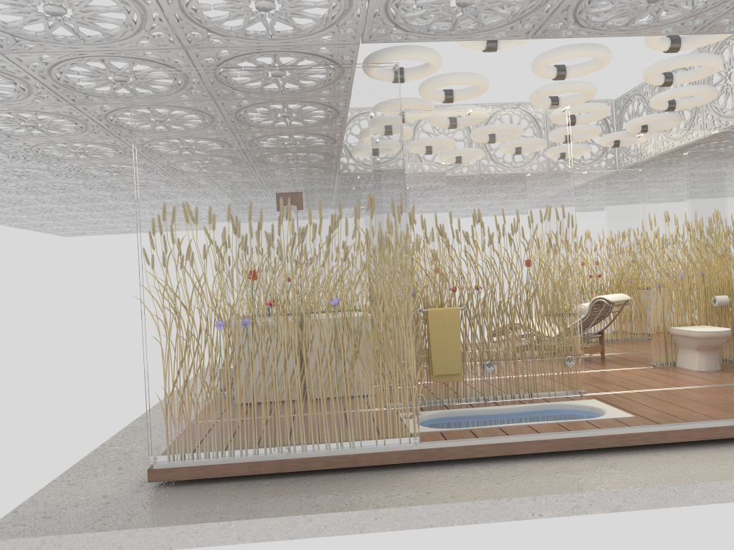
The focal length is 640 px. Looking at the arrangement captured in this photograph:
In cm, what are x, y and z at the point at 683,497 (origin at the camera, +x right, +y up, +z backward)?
(186, -131, -374)

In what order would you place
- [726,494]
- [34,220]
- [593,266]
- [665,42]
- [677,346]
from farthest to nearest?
[34,220] → [593,266] → [677,346] → [665,42] → [726,494]

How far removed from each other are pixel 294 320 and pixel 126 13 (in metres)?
2.14

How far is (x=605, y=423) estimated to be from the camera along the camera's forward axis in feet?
15.2

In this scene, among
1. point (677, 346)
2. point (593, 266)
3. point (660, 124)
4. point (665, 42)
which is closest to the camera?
point (665, 42)

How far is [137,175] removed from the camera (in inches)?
165

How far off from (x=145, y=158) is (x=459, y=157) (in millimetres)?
2708

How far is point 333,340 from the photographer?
14.0ft

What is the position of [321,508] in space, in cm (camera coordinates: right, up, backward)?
(-26, -135, -366)

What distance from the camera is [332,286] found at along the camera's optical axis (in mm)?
4278

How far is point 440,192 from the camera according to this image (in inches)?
221

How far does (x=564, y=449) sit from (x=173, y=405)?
105 inches

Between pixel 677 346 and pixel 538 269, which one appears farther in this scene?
pixel 677 346

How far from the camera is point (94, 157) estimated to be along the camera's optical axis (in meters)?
7.69

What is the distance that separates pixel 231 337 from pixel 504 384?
260cm

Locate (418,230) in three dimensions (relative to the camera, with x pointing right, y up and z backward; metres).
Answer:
(0.45, 0.39, -5.59)

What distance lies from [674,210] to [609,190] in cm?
260

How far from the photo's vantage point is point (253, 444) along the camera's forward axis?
423 centimetres

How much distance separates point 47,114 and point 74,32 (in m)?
2.06

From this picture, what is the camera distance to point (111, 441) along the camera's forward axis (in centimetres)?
563

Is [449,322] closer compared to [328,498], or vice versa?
[328,498]

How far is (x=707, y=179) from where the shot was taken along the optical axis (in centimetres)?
710

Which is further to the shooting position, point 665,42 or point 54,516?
point 665,42
